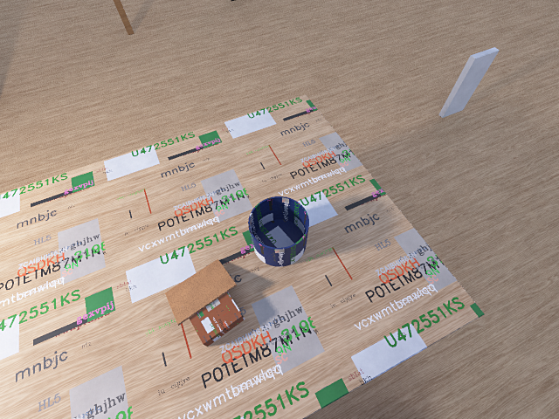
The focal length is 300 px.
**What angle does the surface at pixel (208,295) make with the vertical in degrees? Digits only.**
67

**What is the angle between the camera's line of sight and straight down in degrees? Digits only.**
32

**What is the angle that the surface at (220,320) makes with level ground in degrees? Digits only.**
0

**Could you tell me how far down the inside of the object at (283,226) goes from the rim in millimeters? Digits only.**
92

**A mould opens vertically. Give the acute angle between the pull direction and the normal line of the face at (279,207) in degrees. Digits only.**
89

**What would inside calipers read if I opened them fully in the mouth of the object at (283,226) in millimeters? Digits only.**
119

